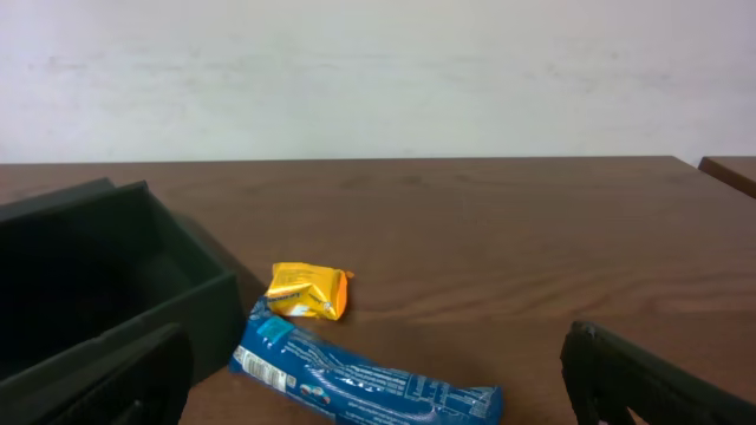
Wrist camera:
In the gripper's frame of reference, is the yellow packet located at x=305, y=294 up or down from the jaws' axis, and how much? 12 cm down.
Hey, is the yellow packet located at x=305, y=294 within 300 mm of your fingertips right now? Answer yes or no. Yes.
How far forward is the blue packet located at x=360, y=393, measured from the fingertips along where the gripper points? 9 cm.
